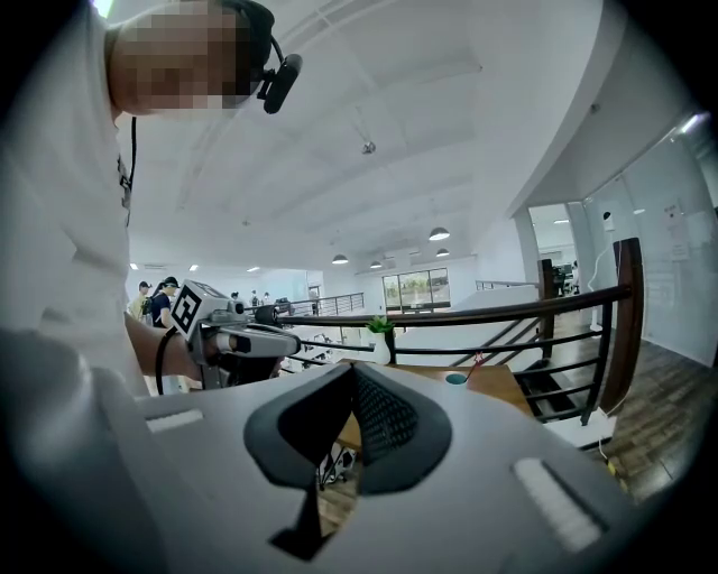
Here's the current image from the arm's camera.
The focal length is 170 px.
Going by depth from the camera, is the cup near x=454, y=379 the nearer one relative to the spot at x=408, y=203? Return a boolean.

true

what depth is the spot at x=436, y=371 at
Give it in feet.

2.3 feet

Find the distance between the spot at x=211, y=238 and the camera. Give it in feet.

10.8 feet

which one is more distant the spot at x=434, y=270 or the spot at x=425, y=170

the spot at x=434, y=270

what is distance of the spot at x=229, y=338 to the camera
Give it in feet.

0.7 feet

For this image, determine the depth of the spot at x=496, y=275. Give it in feet.

10.4 feet

What's the 3D distance the spot at x=496, y=275 to the cup near x=454, y=379? Give it in feet.

12.3 feet

Now find how far the spot at x=436, y=371 is from the spot at x=434, y=270. Give it in feet.

17.6 feet

